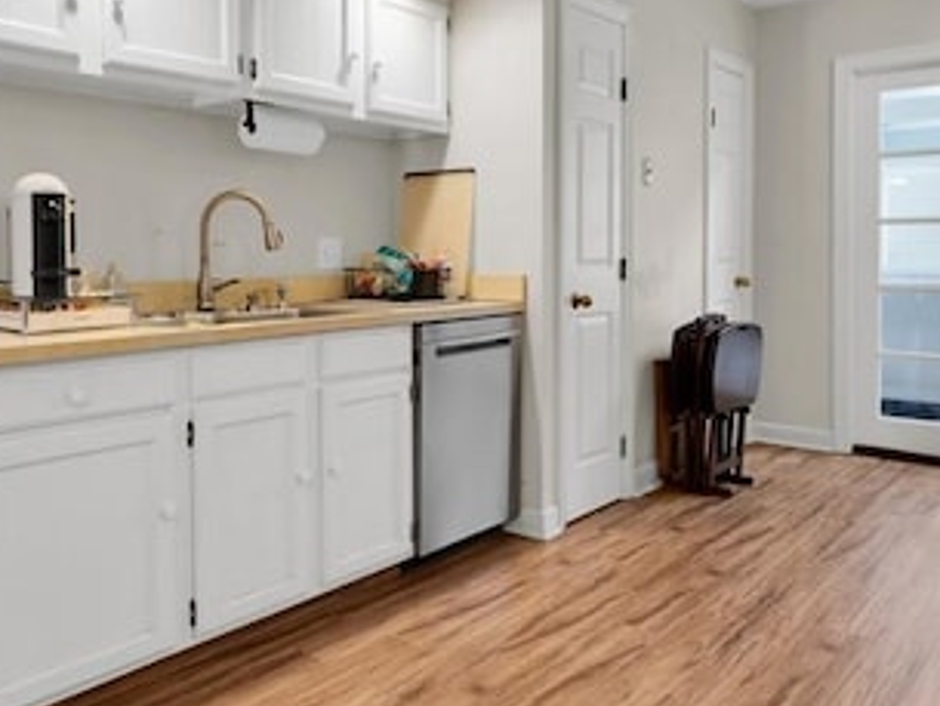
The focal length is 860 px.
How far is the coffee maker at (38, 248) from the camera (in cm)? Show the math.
Edges: (38, 172), (41, 307)
Real size ≈ 36.4 cm
Apparent size = √((41 − 38)² + (307 − 172)²) = 135 px
Distance = focal length × real size ÷ apparent size = 860 × 36.4 ÷ 135 = 231.9 cm
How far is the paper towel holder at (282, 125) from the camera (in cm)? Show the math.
Edges: (238, 119), (324, 143)
Real size ≈ 31.0 cm
Apparent size = √((324 − 238)² + (143 − 119)²) = 89 px
Distance = focal length × real size ÷ apparent size = 860 × 31.0 ÷ 89 = 299.6 cm
